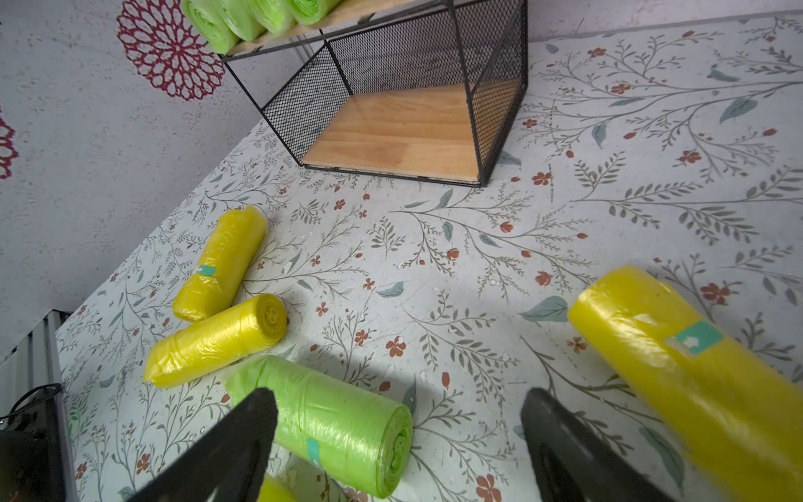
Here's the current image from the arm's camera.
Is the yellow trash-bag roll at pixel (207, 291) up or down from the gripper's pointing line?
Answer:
It's down in the gripper's frame.
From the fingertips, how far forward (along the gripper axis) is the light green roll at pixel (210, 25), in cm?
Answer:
That'd be 29.1 cm.
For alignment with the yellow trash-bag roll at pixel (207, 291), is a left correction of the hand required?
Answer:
yes
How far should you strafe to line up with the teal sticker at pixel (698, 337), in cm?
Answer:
Roughly 14.5 cm to the right.
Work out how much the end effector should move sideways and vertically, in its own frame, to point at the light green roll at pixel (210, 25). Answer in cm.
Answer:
Shift 19.9 cm to the left and 14.9 cm up.
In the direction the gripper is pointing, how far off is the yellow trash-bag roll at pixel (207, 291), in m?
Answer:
0.190 m.
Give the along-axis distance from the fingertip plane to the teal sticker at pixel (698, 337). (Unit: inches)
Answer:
Looks like 1.6 in.
